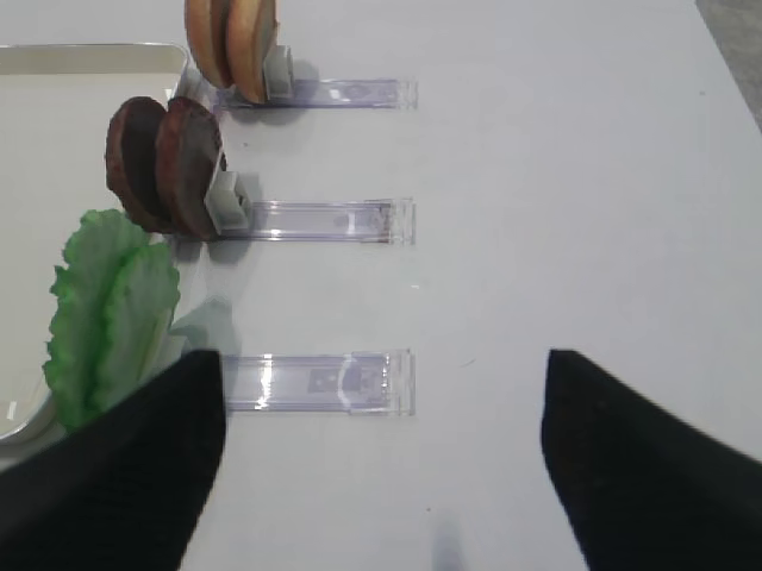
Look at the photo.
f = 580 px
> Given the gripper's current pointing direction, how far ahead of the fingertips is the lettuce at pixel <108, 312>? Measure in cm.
Something like 12.7 cm.
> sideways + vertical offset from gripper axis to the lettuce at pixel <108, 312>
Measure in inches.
You'd move 4.7 in to the left and 1.7 in down.
